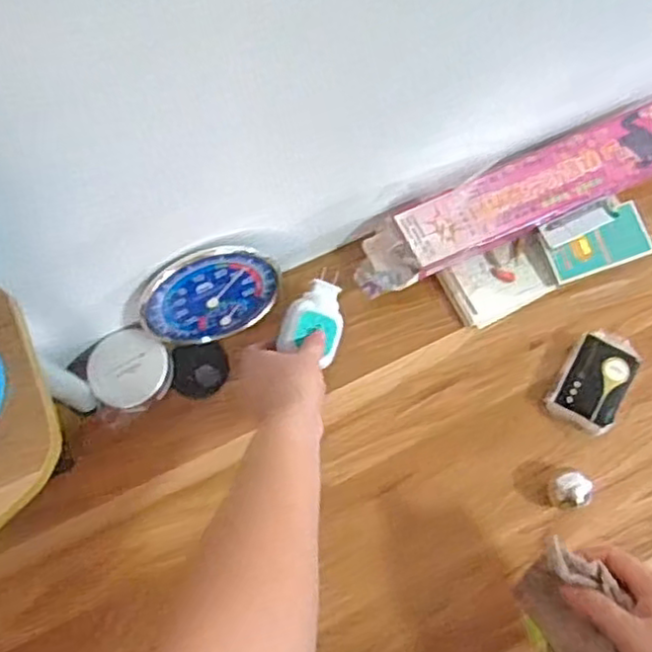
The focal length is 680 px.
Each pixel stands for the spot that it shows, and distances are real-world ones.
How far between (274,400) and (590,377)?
0.933 feet

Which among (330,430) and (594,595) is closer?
(594,595)

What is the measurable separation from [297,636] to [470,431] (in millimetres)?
306

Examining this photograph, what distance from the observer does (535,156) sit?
0.632 meters

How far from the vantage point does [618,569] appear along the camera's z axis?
0.464m

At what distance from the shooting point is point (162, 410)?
0.632 metres

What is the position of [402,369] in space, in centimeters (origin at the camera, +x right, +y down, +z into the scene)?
(7.1, 4.1, 63.3)

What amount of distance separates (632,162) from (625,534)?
1.090 feet

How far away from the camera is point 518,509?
0.589m

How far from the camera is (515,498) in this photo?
592 mm

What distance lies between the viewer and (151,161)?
1104 millimetres

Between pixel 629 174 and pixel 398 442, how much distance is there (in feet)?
1.044

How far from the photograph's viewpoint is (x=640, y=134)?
0.633m

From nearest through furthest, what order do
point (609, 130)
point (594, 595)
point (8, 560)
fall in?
point (594, 595)
point (8, 560)
point (609, 130)

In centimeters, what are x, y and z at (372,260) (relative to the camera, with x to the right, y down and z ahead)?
(4.3, -6.1, 62.6)

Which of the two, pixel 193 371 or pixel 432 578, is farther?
pixel 193 371

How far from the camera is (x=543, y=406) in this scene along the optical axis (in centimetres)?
61.0

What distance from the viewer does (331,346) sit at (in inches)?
23.18

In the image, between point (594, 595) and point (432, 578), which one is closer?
point (594, 595)

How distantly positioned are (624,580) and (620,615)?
3.6 cm

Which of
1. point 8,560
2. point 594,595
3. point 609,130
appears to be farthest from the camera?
point 609,130

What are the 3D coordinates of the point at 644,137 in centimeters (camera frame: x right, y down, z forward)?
(29.5, -17.5, 63.2)

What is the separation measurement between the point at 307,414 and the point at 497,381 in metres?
0.223
